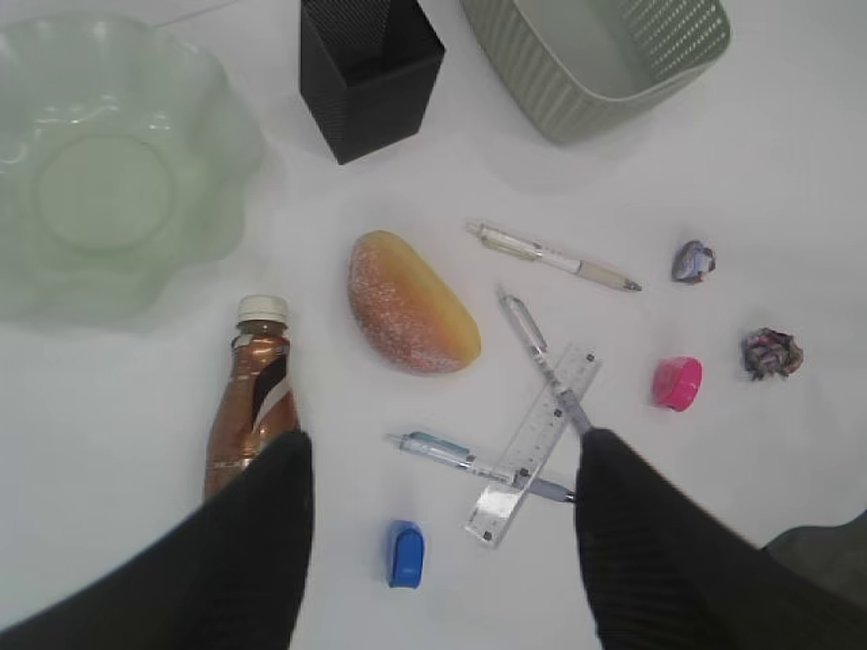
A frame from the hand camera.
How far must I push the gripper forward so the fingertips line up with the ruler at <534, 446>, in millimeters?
Around 309 millimeters
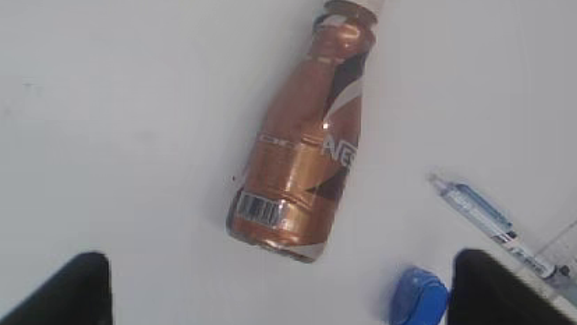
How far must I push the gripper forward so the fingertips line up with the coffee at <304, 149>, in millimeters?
Around 234 millimeters
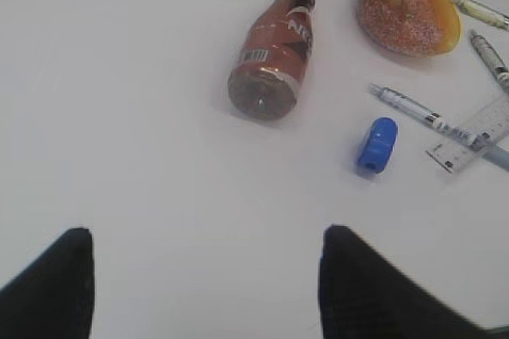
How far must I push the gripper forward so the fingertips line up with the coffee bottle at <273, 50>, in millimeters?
Around 302 millimeters
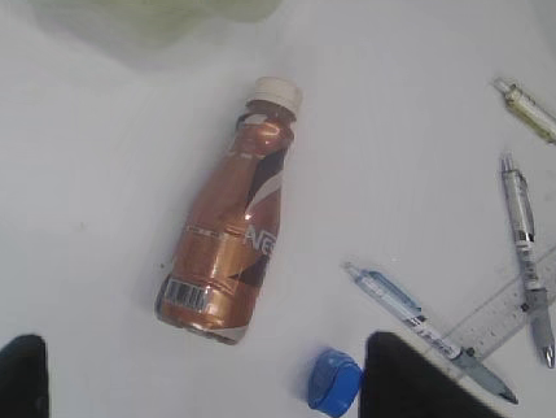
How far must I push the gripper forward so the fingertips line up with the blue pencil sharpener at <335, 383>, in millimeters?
Around 224 millimeters
